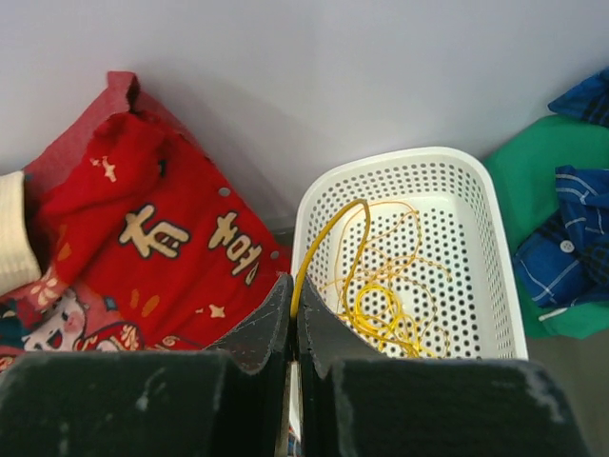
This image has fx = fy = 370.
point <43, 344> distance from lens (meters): 0.43
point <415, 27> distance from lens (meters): 0.33
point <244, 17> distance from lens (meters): 0.32
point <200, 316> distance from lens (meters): 0.44
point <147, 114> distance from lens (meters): 0.33
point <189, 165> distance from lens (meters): 0.39
